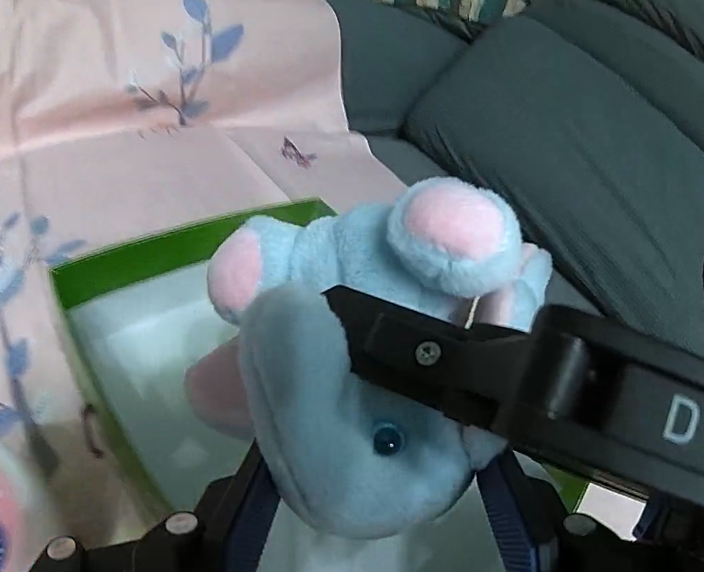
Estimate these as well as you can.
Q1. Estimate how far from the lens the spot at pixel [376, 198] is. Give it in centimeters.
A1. 54

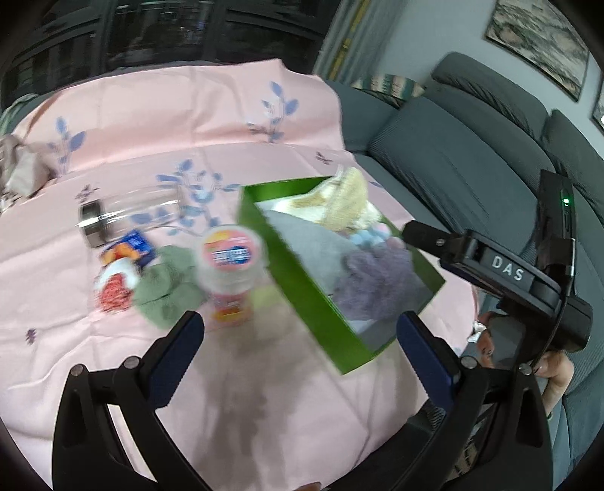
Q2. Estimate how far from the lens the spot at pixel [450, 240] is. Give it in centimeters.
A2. 13

